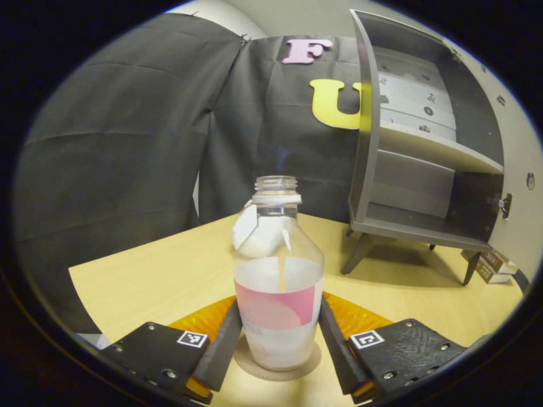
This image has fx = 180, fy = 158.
**depth from camera for pixel <403, 231>
[centimeters] A rough figure will do.**
Approximately 27 cm.

**From this vantage point, how far off is pixel <176, 203>? [centimeters] A rough figure will do.**
Approximately 83 cm.

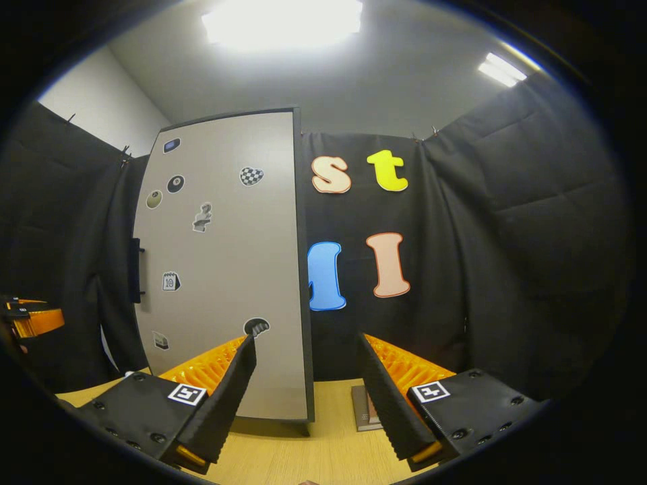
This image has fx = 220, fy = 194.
**depth from camera for pixel <392, 194>
[centimeters] A rough figure will do.**
Approximately 97 cm.

**From this vantage point, how far off is pixel <246, 341>? [centimeters] A rough figure will do.**
Approximately 13 cm.

